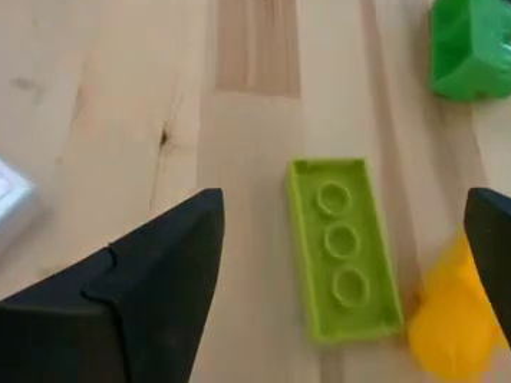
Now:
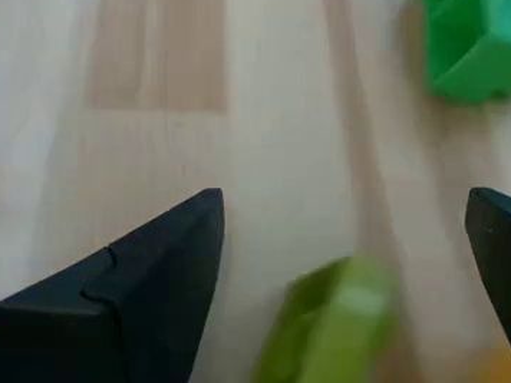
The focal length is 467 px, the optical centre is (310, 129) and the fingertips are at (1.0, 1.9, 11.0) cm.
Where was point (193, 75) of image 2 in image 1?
[278, 73]
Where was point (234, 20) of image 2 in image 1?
[303, 36]
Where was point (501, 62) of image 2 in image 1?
[482, 74]
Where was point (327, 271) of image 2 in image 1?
[360, 222]
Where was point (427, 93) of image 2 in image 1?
[430, 91]
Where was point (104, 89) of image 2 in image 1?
[226, 79]
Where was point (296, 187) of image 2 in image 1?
[343, 152]
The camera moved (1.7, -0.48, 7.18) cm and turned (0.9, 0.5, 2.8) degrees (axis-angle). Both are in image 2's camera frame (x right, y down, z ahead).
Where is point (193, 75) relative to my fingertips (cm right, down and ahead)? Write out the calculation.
In image 1: (278, 73)
Lens distortion: small
Corrected for the turn = (278, 73) rotated by (-0.9, -0.5, -2.8) degrees = (271, 82)
Parallax in x = 271 − 193 = 78 px
Pixels from centre = 271 − 310 = -39 px
Depth = (focal length × move right − pixels from centre × move ahead) / parallax = (467 × 1.7 − (-39) × 7.18) / 78 = (793.9 − (-280.02)) / 78 = 1073.92 / 78 = 13.8 cm
Right of the camera = (x − centre x) × depth / focal length = (193 − 310) × 13.8 / 467 = -3.5 cm
Down from the camera = (y − centre y) × depth / focal length = (75 − 129) × 13.8 / 467 = -1.6 cm
Offset = (right, down, depth) − fingertips = (-3.5, -1.6, 13.8) − (1.0, 1.9, 11.0) = (-4.5, -3.5, 2.8) cm
Between the fingers? no
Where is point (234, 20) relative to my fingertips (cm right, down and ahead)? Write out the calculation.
In image 1: (303, 36)
Lens distortion: small
Corrected for the turn = (303, 36) rotated by (-0.9, -0.5, -2.8) degrees = (295, 44)
Parallax in x = 295 − 234 = 61 px
Pixels from centre = 295 − 310 = -15 px
Depth = (focal length × move right − pixels from centre × move ahead) / parallax = (467 × 1.7 − (-15) × 7.18) / 61 = (793.9 − (-107.7)) / 61 = 901.6 / 61 = 14.8 cm
Right of the camera = (x − centre x) × depth / focal length = (234 − 310) × 14.8 / 467 = -2.4 cm
Down from the camera = (y − centre y) × depth / focal length = (20 − 129) × 14.8 / 467 = -3.5 cm
Offset = (right, down, depth) − fingertips = (-2.4, -3.5, 14.8) − (1.0, 1.9, 11.0) = (-3.4, -5.4, 3.8) cm
Between the fingers? no
